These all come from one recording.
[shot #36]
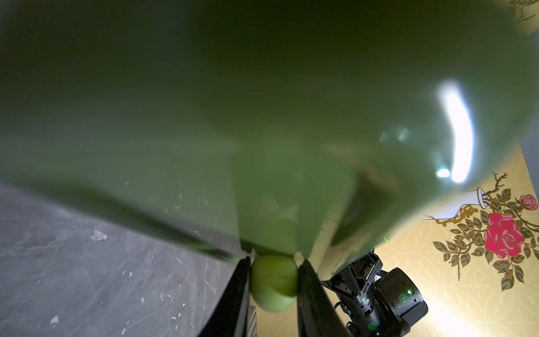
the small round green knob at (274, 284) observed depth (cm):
8
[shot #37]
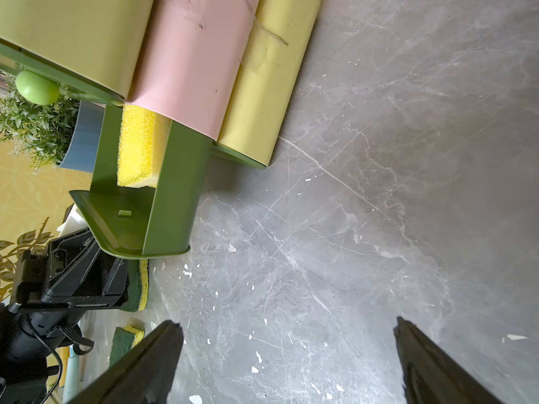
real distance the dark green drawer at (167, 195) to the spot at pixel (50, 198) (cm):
70
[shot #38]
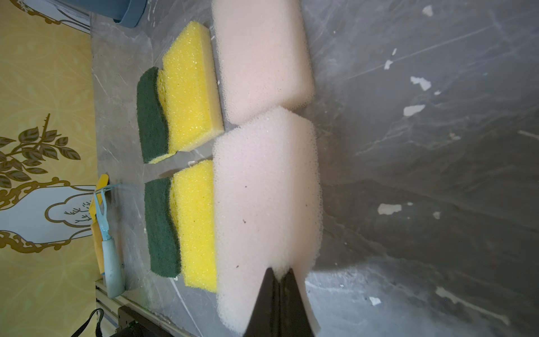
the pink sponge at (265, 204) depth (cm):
10
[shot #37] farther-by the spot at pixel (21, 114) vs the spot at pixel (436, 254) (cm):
21
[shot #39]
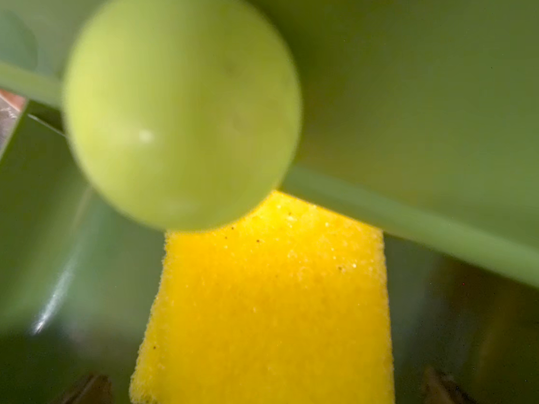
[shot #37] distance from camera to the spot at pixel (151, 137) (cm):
23
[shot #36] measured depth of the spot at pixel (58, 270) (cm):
15
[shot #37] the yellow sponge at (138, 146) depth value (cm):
23
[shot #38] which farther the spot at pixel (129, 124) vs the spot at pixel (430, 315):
spot at pixel (129, 124)
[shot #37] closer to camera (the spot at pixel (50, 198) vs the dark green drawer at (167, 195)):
dark green drawer at (167, 195)
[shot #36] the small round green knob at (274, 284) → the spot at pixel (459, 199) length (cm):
84
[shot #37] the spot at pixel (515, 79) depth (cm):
15
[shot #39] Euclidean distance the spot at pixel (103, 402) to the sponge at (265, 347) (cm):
5
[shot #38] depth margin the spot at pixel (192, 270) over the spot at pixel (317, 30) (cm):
6
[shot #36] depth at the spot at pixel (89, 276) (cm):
17
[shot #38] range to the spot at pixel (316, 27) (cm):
14
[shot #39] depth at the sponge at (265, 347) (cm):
9
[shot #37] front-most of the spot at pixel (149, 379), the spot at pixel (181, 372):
spot at pixel (149, 379)
